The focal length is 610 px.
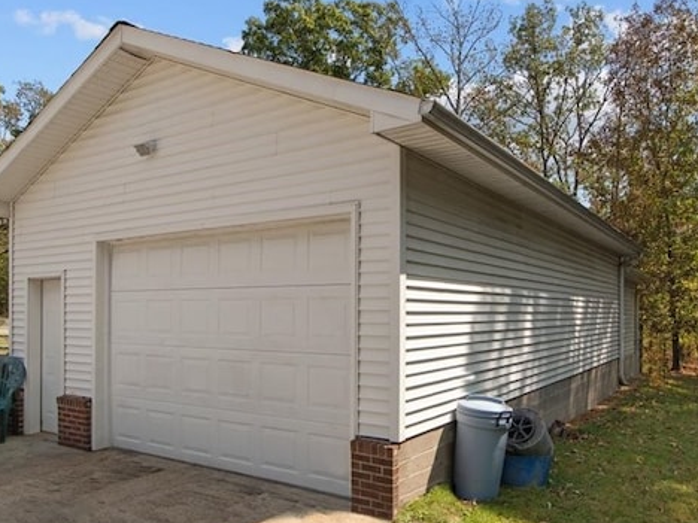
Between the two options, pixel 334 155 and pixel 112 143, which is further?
pixel 112 143

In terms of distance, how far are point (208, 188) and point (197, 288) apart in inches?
42.8

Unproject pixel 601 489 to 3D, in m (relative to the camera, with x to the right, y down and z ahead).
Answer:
(2.39, 2.15, 5.73)

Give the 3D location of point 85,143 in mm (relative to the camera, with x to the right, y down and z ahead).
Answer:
(-3153, -1428, 7570)

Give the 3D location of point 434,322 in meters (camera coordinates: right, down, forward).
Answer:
(0.75, 0.53, 5.30)

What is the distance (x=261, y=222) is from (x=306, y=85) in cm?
146

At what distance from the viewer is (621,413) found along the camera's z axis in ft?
33.1

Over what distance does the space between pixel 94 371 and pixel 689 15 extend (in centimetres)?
1749

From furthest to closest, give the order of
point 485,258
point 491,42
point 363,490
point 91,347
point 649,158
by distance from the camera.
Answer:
point 491,42 > point 649,158 > point 91,347 > point 485,258 > point 363,490

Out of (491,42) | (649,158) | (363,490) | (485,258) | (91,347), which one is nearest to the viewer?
(363,490)

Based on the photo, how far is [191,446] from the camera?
663 centimetres

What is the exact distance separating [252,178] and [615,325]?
10256 mm

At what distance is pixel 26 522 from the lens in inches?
201

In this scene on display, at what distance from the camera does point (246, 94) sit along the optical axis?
5.95 m

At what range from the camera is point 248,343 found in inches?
241

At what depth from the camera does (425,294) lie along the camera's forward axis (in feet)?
16.9

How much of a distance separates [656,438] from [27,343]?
27.6ft

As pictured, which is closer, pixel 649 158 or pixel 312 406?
pixel 312 406

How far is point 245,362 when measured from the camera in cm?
614

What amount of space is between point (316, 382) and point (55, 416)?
4.50m

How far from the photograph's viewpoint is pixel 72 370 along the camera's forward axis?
769 centimetres

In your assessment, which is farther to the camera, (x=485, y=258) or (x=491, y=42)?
(x=491, y=42)

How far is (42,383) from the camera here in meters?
8.47
